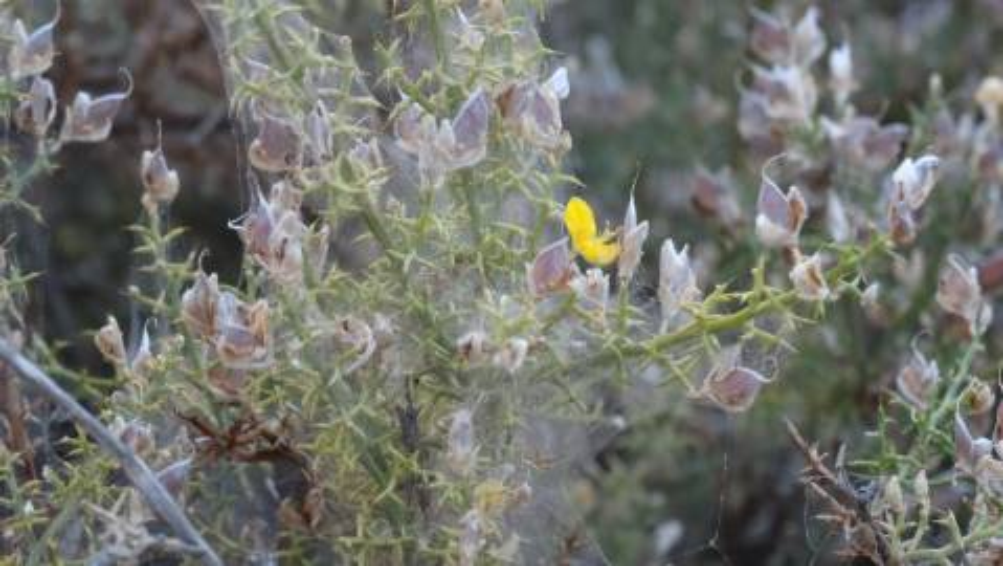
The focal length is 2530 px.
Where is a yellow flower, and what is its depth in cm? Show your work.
Location: (589, 233)
Edge pixels: (568, 202), (610, 263)
Size in the image = √((610 − 568)² + (263 − 202)²) = 74 px
Actual size ≈ 1.2 cm
Distance = focal length × actual size / size in the image = 2530 × 1.2 / 74 = 41.0 cm
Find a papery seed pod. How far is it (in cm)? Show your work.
Location: (675, 281)
Edge pixels: (673, 323), (675, 244)
Size in the image = √((675 − 673)² + (323 − 244)²) = 79 px
Actual size ≈ 1.3 cm
Distance = focal length × actual size / size in the image = 2530 × 1.3 / 79 = 41.6 cm
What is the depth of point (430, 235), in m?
0.421
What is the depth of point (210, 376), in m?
0.414
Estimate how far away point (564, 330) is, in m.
0.416
